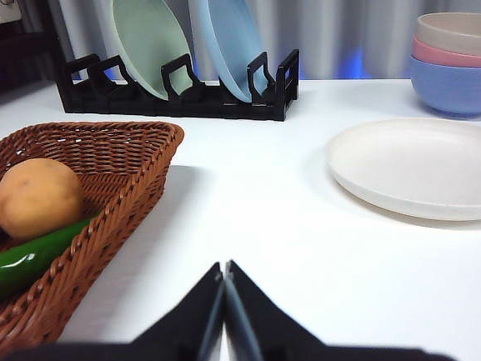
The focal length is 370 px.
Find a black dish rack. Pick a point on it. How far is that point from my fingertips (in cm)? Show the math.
Where the fingertips would meet: at (224, 271), depth ~ 13.4 cm
Black dish rack: at (97, 95), depth ~ 65.5 cm
Ahead = object depth - fingertip depth = 65.5 - 13.4 = 52.1 cm
Right of the fingertips ~ -22.2 cm
Down from the fingertips ~ -20.6 cm
Total distance = sqrt(ahead**2 + right**2 + down**2) = sqrt(52.1**2 + (-22.2)**2 + (-20.6)**2) = 60.3 cm
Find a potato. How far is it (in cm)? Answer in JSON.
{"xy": [37, 198], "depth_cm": 28.4}
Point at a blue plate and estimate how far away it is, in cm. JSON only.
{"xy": [232, 39], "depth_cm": 60.5}
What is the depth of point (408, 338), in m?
0.227
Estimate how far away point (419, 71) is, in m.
0.504
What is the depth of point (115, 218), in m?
0.271
